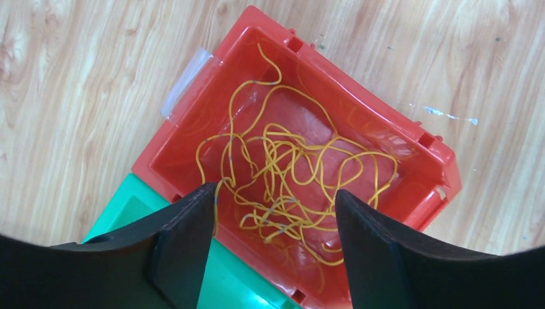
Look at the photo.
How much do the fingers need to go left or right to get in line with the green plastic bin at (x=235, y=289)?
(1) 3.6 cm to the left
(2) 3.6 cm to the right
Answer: 1
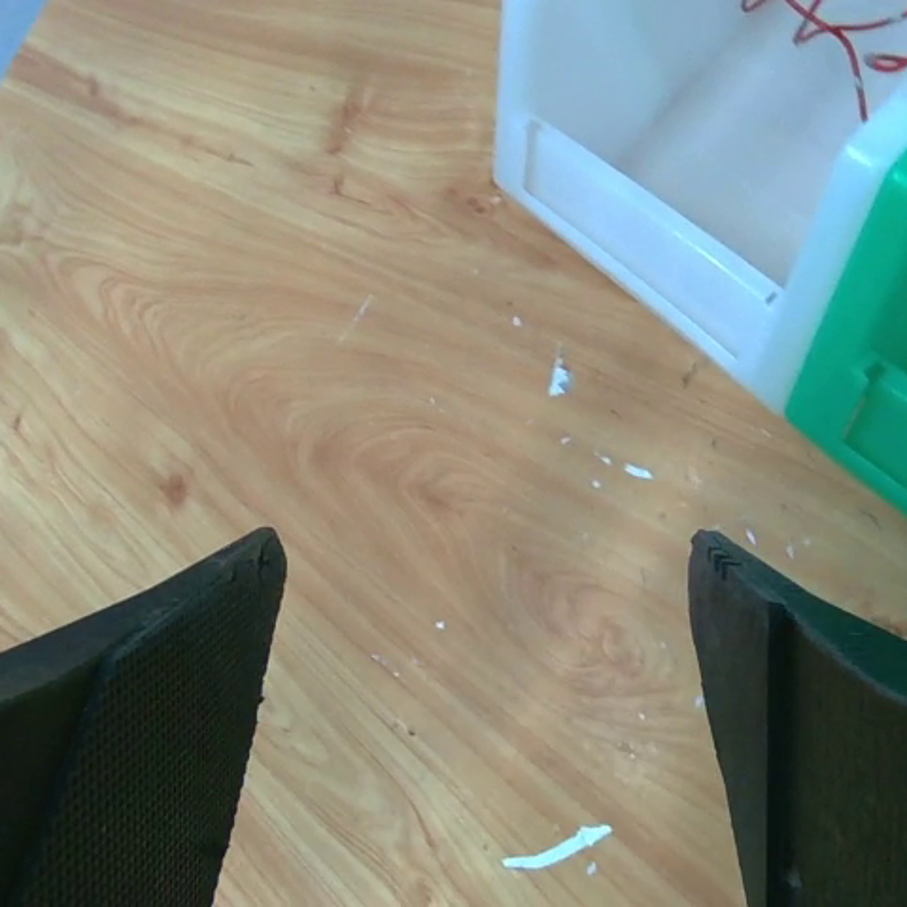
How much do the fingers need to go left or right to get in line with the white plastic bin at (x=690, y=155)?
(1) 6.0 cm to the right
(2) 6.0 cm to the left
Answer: 1
